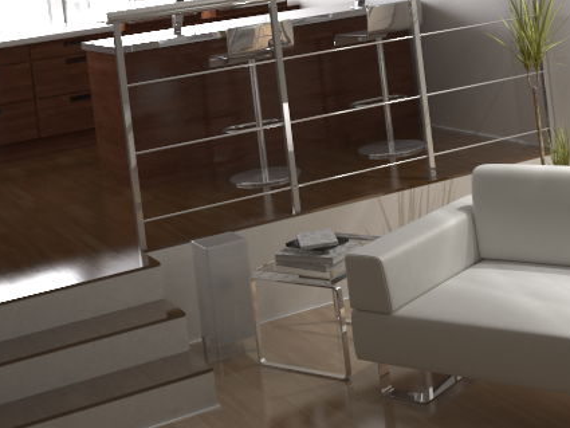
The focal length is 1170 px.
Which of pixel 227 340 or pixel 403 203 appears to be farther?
pixel 403 203

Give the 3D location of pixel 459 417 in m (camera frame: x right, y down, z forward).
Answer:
(0.61, 0.69, 4.36)

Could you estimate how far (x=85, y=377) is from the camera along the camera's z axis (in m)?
4.78

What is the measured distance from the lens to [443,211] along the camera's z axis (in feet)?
15.7

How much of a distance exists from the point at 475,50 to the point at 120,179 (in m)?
2.15

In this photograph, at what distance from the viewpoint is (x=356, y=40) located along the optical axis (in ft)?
22.3

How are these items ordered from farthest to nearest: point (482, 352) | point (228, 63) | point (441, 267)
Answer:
point (228, 63) > point (441, 267) > point (482, 352)

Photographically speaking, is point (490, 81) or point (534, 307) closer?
point (534, 307)

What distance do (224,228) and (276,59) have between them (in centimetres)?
80

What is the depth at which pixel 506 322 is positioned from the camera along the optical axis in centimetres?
407

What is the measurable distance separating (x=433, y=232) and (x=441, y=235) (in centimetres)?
4

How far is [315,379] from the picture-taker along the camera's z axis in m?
4.89

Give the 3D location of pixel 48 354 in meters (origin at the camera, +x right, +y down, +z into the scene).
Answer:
(-0.88, 0.51, 4.70)

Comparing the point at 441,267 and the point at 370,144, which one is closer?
the point at 441,267

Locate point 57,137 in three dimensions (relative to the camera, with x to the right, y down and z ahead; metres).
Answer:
(-1.54, -0.52, 8.12)

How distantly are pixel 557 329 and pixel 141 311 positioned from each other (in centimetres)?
179

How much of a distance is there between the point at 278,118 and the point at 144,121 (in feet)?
2.42

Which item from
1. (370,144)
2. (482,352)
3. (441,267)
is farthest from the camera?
(370,144)

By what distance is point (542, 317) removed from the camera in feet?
13.3

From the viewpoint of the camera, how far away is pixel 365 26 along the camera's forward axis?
704 centimetres

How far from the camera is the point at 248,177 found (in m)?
6.42

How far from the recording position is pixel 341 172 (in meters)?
6.36

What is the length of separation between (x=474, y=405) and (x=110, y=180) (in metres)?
3.14
